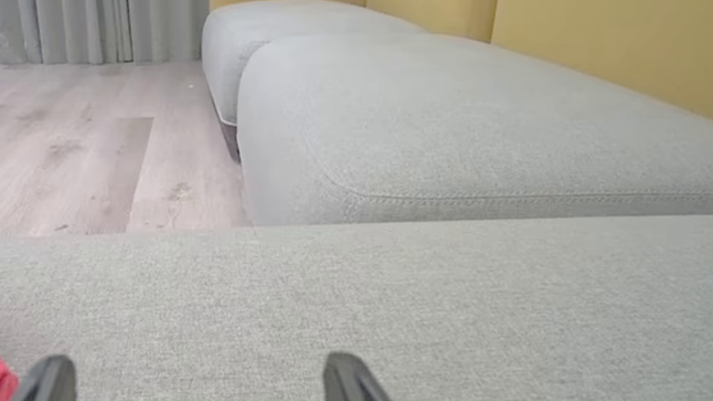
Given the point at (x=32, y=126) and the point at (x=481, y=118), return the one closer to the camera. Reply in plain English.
Of the point at (x=32, y=126) and the point at (x=481, y=118), the one in front from the camera's view is the point at (x=481, y=118).
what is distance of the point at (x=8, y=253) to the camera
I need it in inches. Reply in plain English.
Measured from the camera, the point at (x=8, y=253) is 14.2 in away.
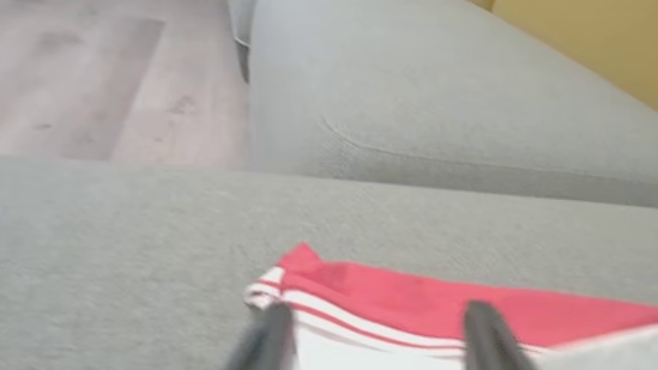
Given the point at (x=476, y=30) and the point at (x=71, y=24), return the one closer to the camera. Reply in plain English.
Of the point at (x=476, y=30) and the point at (x=71, y=24), the one in front from the camera's view is the point at (x=476, y=30).
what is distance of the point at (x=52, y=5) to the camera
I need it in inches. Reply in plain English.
Measured from the camera, the point at (x=52, y=5) is 84.6 in away.
